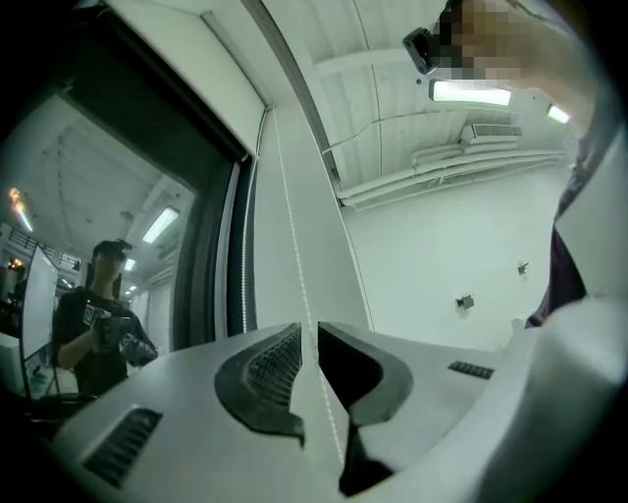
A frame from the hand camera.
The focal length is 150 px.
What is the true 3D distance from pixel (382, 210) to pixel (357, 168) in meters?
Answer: 0.6 metres
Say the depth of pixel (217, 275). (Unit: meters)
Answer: 0.3 metres
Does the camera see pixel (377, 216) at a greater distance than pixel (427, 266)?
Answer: Yes
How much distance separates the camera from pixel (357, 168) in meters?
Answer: 1.6 metres
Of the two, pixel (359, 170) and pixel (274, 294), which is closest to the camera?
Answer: Pixel (274, 294)
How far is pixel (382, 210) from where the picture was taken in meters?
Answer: 1.8 metres
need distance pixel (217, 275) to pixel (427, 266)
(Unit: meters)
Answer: 1.8 metres
